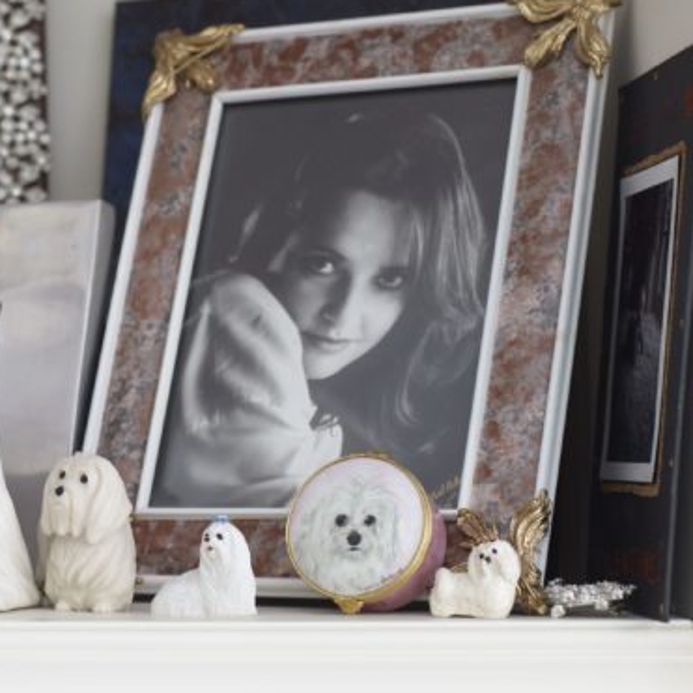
Along its longest axis, the photograph of long-haired woman at <337, 292> measures 0.19 m.
The photograph of long-haired woman at <337, 292> is approximately 0.13 m in width.
The span of the porcelain trinket box with dog at <365, 535> from edge to edge is 0.06 m.
